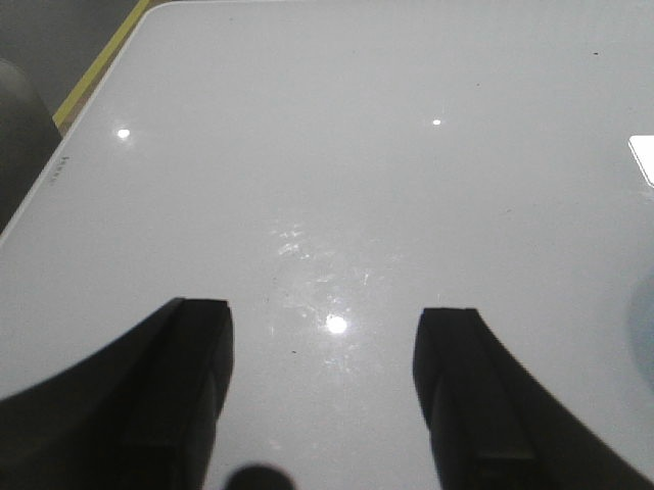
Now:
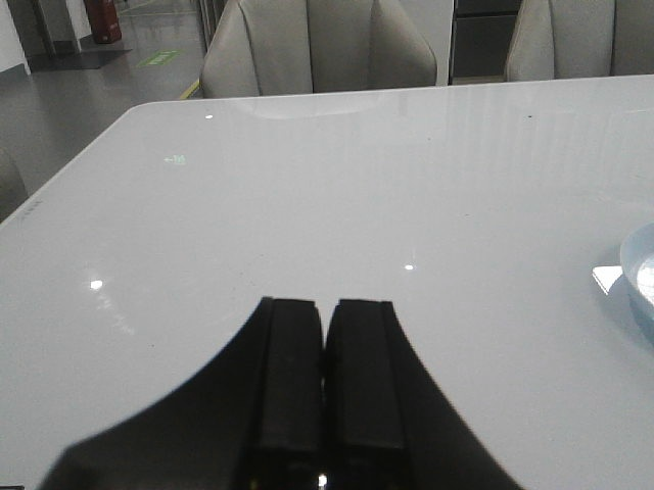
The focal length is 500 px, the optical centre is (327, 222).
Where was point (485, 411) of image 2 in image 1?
hidden
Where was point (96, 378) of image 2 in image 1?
hidden
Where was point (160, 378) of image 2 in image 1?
hidden
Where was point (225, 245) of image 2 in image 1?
[257, 235]
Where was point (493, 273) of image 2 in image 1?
[529, 300]
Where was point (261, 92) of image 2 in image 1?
out of view
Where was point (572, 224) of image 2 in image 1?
[622, 236]
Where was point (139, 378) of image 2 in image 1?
hidden
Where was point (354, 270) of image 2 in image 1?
[386, 282]
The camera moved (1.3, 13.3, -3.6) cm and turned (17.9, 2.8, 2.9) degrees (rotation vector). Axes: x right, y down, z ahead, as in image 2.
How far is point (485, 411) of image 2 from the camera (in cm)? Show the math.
Match in image 1: hidden, so can't triangulate
Estimated depth: about 28.7 cm
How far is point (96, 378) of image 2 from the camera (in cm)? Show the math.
Match in image 1: hidden, so can't triangulate
Estimated depth: about 32.7 cm
